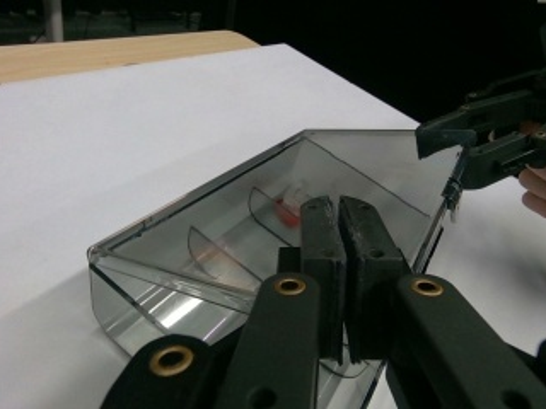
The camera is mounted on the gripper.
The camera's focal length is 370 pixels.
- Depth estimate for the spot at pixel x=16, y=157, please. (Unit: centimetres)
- 24.9 cm
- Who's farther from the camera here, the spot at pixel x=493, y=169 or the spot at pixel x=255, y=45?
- The spot at pixel x=255, y=45
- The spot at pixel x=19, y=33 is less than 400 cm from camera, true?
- Yes
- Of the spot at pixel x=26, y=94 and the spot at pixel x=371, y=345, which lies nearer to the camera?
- The spot at pixel x=371, y=345
